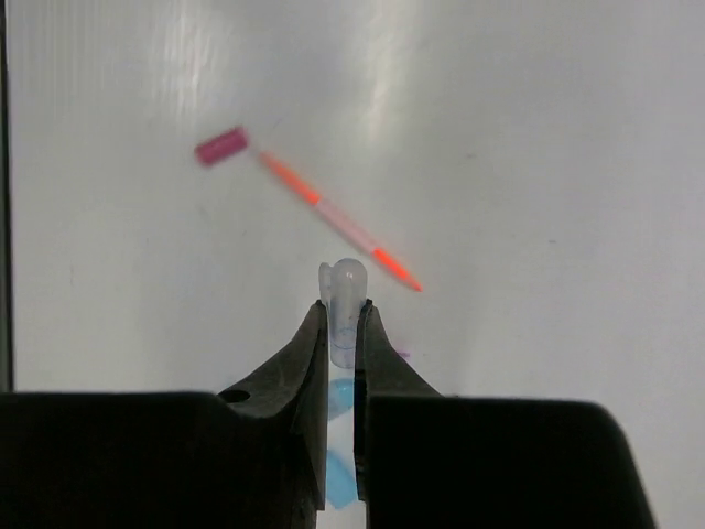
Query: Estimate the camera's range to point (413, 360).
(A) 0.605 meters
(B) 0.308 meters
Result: B
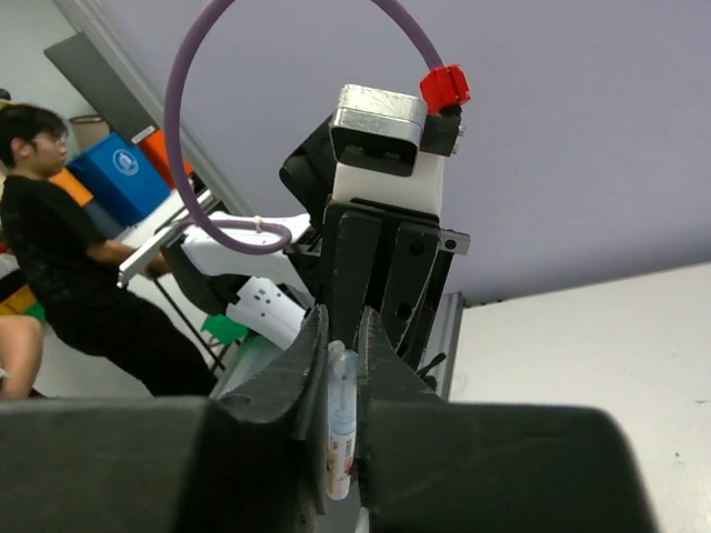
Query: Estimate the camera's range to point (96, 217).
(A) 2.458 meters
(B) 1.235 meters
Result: A
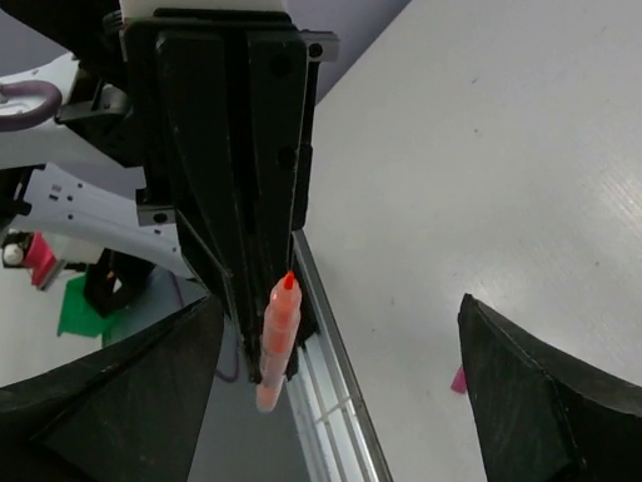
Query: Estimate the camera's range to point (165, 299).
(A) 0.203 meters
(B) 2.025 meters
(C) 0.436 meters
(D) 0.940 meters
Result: D
